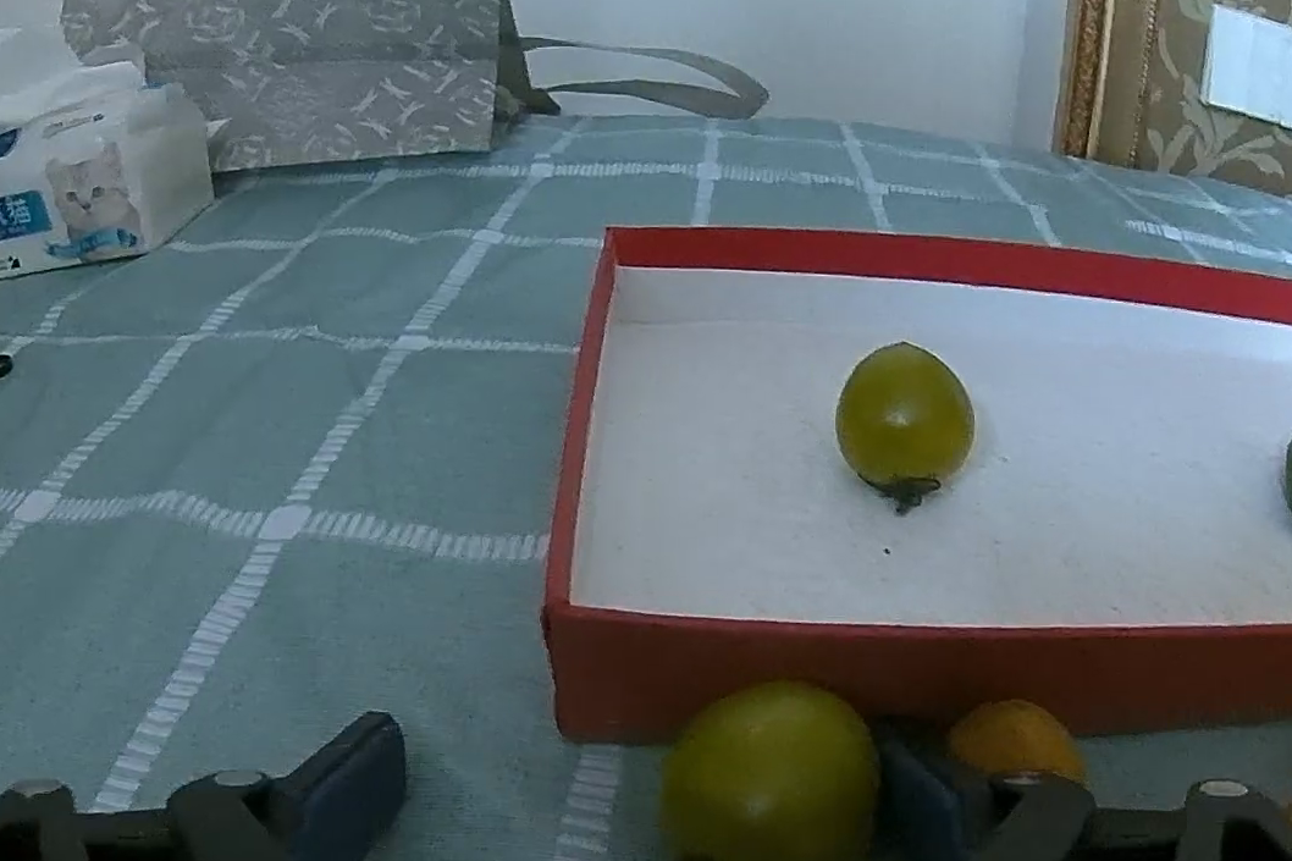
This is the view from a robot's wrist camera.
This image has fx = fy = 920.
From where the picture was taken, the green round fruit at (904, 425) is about 212 millimetres away.
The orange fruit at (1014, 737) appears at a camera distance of 139 millimetres.
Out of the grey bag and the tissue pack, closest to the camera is the tissue pack.
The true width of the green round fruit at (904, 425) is 37 millimetres.
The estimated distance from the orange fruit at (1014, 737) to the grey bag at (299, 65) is 506 millimetres.
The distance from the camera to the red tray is 149 millimetres.
